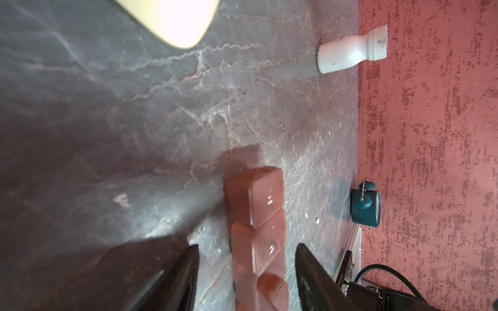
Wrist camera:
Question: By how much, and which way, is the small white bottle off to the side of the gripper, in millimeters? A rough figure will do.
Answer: right: 119 millimeters

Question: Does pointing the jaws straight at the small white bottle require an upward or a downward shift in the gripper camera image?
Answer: up

